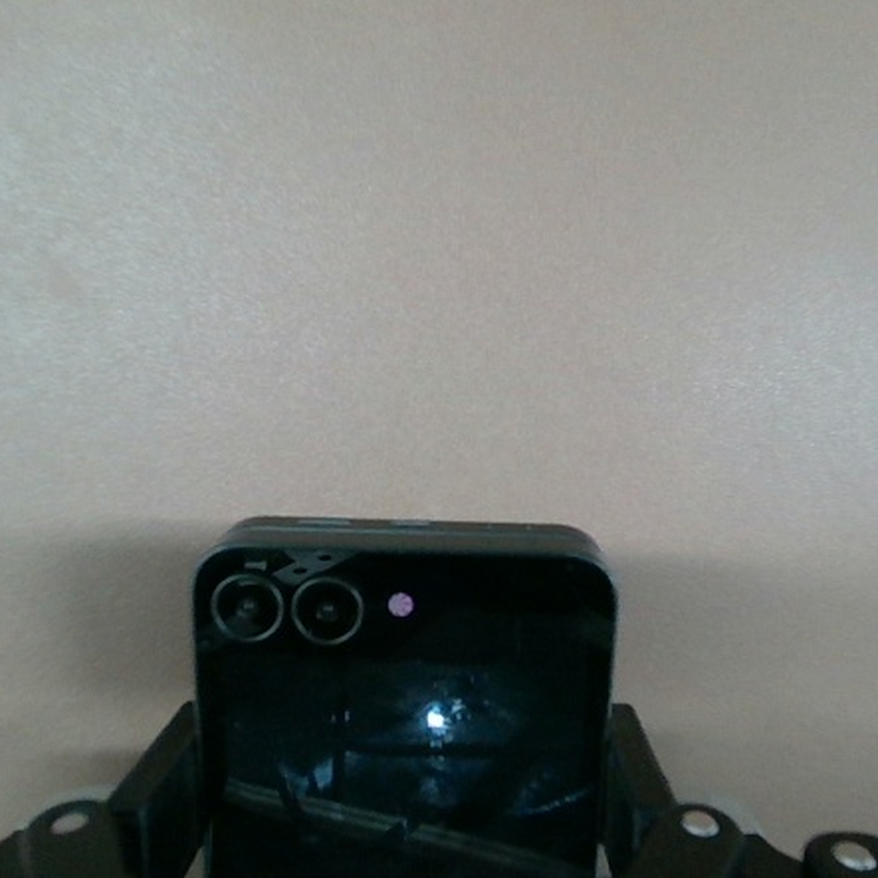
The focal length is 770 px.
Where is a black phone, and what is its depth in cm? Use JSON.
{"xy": [403, 672], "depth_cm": 13.1}
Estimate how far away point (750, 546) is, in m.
0.192
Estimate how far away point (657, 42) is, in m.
0.184
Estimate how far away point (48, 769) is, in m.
0.156
